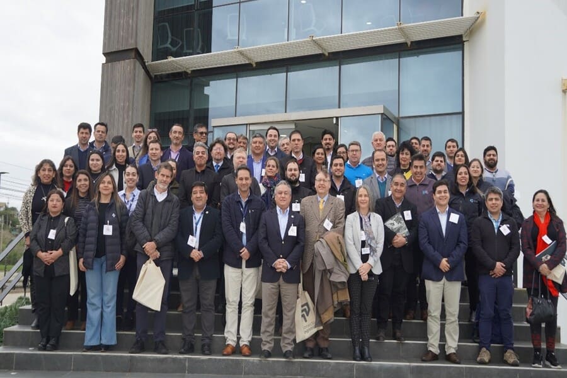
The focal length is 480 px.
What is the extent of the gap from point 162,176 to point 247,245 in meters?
1.39

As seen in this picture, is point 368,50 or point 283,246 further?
point 368,50

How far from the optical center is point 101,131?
7.76m

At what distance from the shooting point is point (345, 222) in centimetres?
598

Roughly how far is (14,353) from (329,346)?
3.89m

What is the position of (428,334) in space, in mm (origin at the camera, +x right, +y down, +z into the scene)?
(1788, 1796, 5906)

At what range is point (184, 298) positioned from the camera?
5.92 m

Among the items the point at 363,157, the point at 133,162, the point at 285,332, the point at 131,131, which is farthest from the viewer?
the point at 131,131

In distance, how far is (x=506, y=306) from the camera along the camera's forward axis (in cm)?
582

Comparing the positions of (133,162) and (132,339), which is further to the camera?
(133,162)

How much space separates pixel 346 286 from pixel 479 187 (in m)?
2.58

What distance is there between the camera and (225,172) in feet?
23.2

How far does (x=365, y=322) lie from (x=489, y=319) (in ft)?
4.92

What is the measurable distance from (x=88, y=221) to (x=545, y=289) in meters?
5.70

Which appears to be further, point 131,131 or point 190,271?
point 131,131

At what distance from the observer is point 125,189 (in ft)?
21.4

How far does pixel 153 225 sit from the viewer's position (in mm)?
5898

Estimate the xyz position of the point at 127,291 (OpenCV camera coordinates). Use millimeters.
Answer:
(-2171, 1425, 6680)

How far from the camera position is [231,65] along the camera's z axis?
14.5 metres

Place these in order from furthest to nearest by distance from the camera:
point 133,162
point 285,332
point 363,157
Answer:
point 363,157 → point 133,162 → point 285,332

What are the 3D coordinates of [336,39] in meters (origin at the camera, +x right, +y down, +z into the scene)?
(1.38, -3.92, 12.58)

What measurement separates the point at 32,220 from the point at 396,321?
16.5 ft

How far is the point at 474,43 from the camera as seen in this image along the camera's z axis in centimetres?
1165
